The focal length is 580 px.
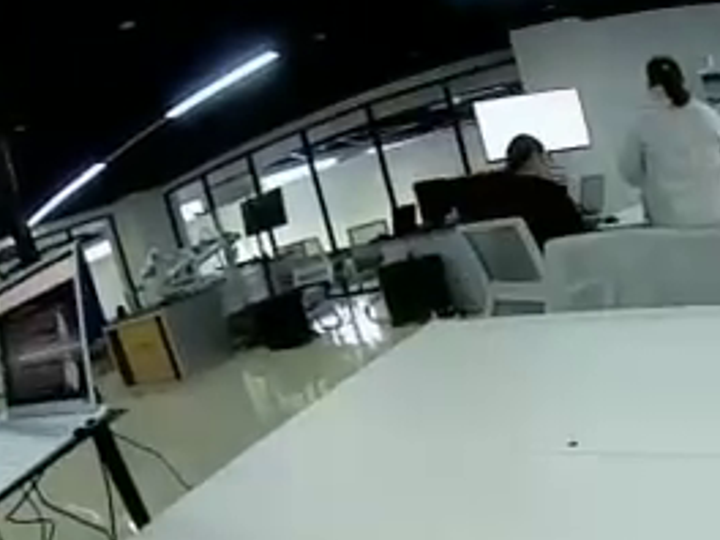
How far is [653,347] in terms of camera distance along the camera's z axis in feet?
2.826

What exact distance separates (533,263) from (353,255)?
3.251 meters

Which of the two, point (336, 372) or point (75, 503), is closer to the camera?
point (75, 503)

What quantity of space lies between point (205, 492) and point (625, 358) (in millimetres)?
681

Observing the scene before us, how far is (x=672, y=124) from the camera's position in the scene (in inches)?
83.08

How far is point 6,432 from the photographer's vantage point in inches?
31.70

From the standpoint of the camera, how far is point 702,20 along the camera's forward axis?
409.2 cm

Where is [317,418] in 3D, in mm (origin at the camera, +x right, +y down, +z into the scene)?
(-71, 246, 930)

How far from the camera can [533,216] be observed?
2438 millimetres

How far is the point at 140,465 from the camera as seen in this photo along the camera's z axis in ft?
10.215

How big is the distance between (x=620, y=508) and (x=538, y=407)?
0.912ft

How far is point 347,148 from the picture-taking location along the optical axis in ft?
19.600

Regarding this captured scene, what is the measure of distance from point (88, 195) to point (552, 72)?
4687 mm

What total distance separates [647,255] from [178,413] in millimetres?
3602

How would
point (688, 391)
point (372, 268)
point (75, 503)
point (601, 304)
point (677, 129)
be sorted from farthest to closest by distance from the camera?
point (372, 268) > point (75, 503) > point (677, 129) > point (601, 304) > point (688, 391)

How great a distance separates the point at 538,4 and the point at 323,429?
16.564 feet

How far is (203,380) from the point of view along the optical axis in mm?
4749

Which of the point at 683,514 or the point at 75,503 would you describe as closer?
the point at 683,514

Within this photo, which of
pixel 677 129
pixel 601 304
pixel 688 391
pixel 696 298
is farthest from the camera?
pixel 677 129

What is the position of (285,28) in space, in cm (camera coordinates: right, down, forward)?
(-60.5, -202.0, 439.8)

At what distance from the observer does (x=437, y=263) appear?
4667mm

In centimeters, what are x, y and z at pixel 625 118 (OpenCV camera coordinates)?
(226.9, -147.4, 460.4)

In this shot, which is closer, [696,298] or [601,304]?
[696,298]
